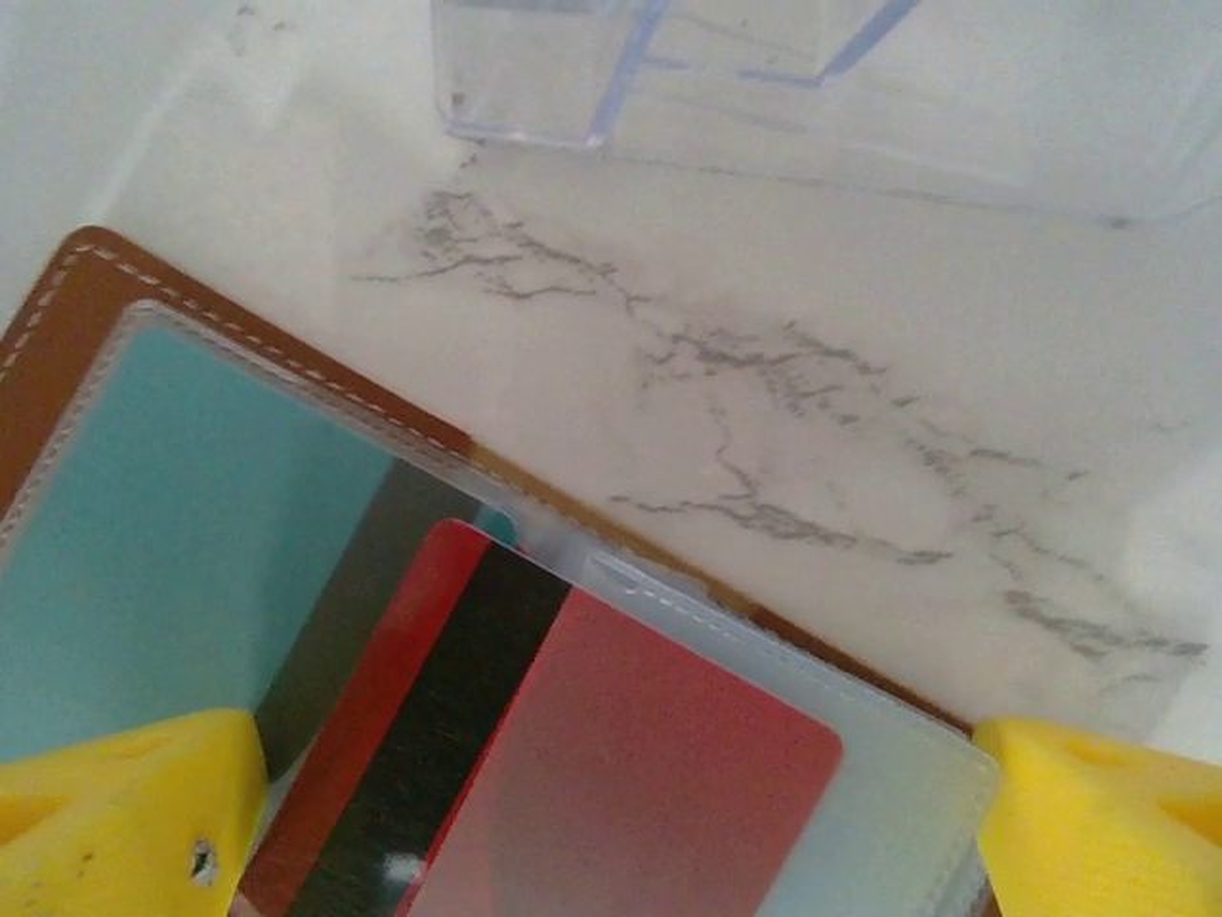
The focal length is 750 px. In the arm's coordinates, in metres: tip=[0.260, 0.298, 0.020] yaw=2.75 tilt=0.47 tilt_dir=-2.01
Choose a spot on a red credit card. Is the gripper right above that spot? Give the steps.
Red credit card: pixel (527, 755)
Spot straight below the gripper: (615, 755)
Offset right in the picture ≈ -0.010 m
Offset up in the picture ≈ 0.001 m
Picture right, in the arm's axes = (cos(yaw), sin(yaw)) = (cos(2.75), sin(2.75)) = (-0.924, 0.382)
Picture up, in the arm's axes = (-sin(yaw), cos(yaw)) = (-0.382, -0.924)
Move = offset right * picture right + offset up * picture up = -0.010 * (-0.924, 0.382) + 0.001 * (-0.382, -0.924) = (0.009, -0.005) m
New position = tip + move = (0.260, 0.298) + (0.009, -0.005) = (0.269, 0.293) m
Length of the move = sqrt(0.009^2 + (-0.005)^2) = 0.010 m
Lined up (within 0.02 m)? 0.010 < 0.02, so yes
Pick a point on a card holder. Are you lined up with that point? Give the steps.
Card holder: pixel (222, 501)
Spot straight below the gripper: (615, 755)
Offset right in the picture ≈ -0.048 m
Offset up in the picture ≈ 0.031 m
Picture right, in the arm's axes = (cos(yaw), sin(yaw)) = (cos(2.75), sin(2.75)) = (-0.924, 0.382)
Picture up, in the arm's axes = (-sin(yaw), cos(yaw)) = (-0.382, -0.924)
Move = offset right * picture right + offset up * picture up = -0.048 * (-0.924, 0.382) + 0.031 * (-0.382, -0.924) = (0.033, -0.047) m
New position = tip + move = (0.260, 0.298) + (0.033, -0.047) = (0.293, 0.251) m
Length of the move = sqrt(0.033^2 + (-0.047)^2) = 0.057 m
Lined up (within 0.02 m)? 0.057 >= 0.02, so no
